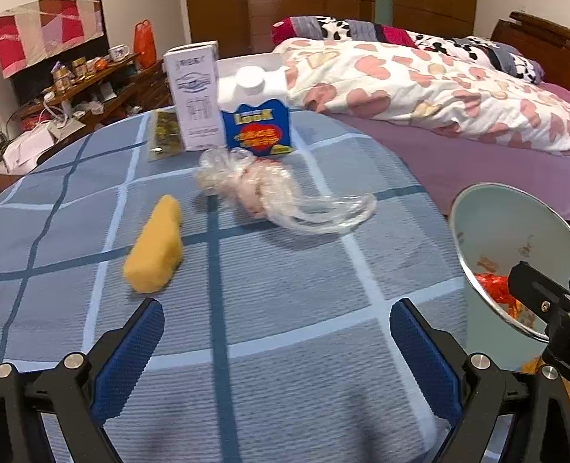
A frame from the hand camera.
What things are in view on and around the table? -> Orange-yellow object, crumpled sheer item, boxes, checked tablecloth, round bin, patterned bedding, cluttered shelf
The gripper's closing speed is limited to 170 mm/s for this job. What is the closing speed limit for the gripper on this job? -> The gripper's closing speed limit is 170 mm/s.
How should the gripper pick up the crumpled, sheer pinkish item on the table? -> Pinch a raised fold gently.
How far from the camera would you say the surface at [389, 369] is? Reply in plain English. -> Estimated at 14.7 cm.
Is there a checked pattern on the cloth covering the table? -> Yes, the tablecloth has a checked pattern.
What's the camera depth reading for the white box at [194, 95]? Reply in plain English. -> The camera is 28.7 cm from the white box at [194, 95].
